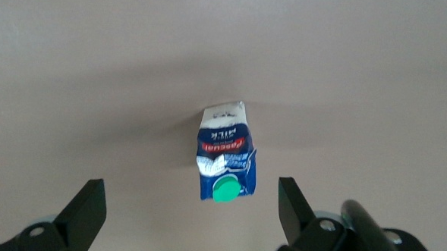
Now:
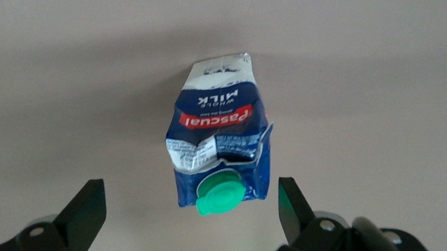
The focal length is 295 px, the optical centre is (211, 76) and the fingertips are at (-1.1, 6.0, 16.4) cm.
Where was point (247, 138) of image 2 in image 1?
[241, 155]
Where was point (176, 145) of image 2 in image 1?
[202, 159]
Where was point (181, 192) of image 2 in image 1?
[203, 188]
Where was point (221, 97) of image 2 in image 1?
[225, 133]
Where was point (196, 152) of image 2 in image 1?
[213, 163]
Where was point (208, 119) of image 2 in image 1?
[218, 146]
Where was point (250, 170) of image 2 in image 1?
[243, 175]
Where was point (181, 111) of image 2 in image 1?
[202, 141]
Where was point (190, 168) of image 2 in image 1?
[210, 173]
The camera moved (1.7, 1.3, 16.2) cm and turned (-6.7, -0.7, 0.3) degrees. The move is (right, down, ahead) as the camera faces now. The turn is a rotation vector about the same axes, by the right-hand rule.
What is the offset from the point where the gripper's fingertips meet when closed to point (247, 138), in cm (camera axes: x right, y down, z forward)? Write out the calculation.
Match in image 1: (241, 155)
Lens distortion: small, but the point shifts too little to triangulate reliably
Depth by eye: about 18.5 cm
Right of the camera = (x - centre x) * depth / focal length = (247 - 211) * 18.5 / 295 = 2.3 cm
Down from the camera = (y - centre y) * depth / focal length = (138 - 76) * 18.5 / 295 = 3.9 cm
Offset = (right, down, depth) - fingertips = (2.3, 3.9, 18.5) - (-1.1, 6.0, 16.4) = (3.4, -2.1, 2.1) cm
Between the fingers? no
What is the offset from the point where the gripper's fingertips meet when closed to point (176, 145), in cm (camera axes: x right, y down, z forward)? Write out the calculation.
Match in image 1: (202, 159)
Lens distortion: small
Without the rotation = (202, 159) rotated by (6.7, 0.7, -0.3) degrees = (206, 123)
Shift in x = 206 - 176 = 30 px
Pixels from centre = 206 - 211 = -5 px
Depth = (focal length * move right - pixels from centre * move ahead) / shift = (295 * 1.7 - (-5) * 16.2) / 30 = (501.5 - (-81)) / 30 = 582.5 / 30 = 19.4 cm
Right of the camera = (x - centre x) * depth / focal length = (176 - 211) * 19.4 / 295 = -2.3 cm
Down from the camera = (y - centre y) * depth / focal length = (145 - 76) * 19.4 / 295 = 4.5 cm
Offset = (right, down, depth) - fingertips = (-2.3, 4.5, 19.4) - (-1.1, 6.0, 16.4) = (-1.2, -1.5, 3.0) cm
Between the fingers? no
